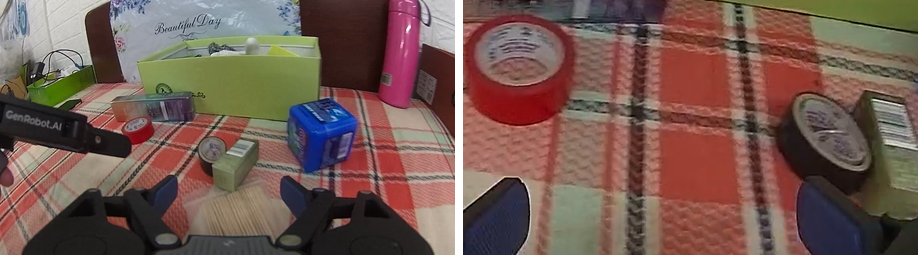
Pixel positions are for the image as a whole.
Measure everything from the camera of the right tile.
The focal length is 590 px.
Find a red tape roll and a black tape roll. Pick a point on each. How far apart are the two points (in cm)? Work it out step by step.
Red tape roll: at (518, 69), depth ~ 23.1 cm
Black tape roll: at (825, 142), depth ~ 23.4 cm
Gap in the image plane ~ 12.8 cm
Depth gap = 23.4 - 23.1 = 0.3 cm
Distance = sqrt(gap in the image plane**2 + depth gap**2) = sqrt(12.8**2 + 0.3**2) = 12.8 cm
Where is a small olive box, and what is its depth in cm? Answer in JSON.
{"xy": [897, 154], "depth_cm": 22.7}
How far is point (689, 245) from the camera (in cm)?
20.8
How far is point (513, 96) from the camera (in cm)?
22.4
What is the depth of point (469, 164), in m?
0.214
